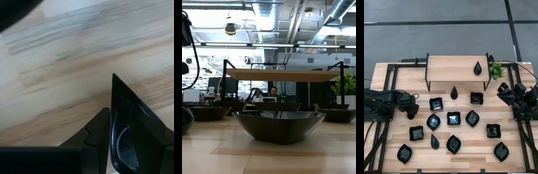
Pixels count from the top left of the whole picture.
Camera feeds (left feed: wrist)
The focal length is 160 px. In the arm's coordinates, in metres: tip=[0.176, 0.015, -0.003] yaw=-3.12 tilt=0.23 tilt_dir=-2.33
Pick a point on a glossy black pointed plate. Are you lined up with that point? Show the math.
Glossy black pointed plate: at (130, 123)
Going straight down, the gripper lands at: (120, 116)
Error right in the image ~ 0.003 m
Error up in the image ~ -0.001 m
Image right, in the arm's axes = (cos(yaw), sin(yaw)) = (cos(-3.12), sin(-3.12)) = (-1.000, -0.022)
Image up, in the arm's axes = (-sin(yaw), cos(yaw)) = (0.022, -1.000)
Move = error right * image right + error up * image up = 0.003 * (-1.000, -0.022) + (-0.001) * (0.022, -1.000) = (-0.003, 0.001) m
Goal = tip + move = (0.176, 0.015) + (-0.003, 0.001) = (0.173, 0.016) m
Distance to move = sqrt((-0.003)**2 + 0.001**2) = 0.003 m
Lined up (within 0.02 m)? 0.003 < 0.02, so yes
